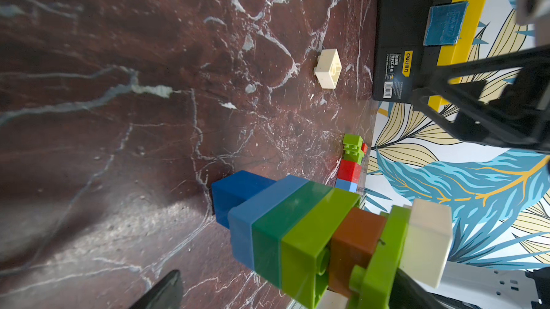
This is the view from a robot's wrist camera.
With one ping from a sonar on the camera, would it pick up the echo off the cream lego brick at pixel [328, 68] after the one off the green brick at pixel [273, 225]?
yes
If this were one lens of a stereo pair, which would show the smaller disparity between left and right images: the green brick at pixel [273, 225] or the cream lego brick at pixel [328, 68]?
the cream lego brick
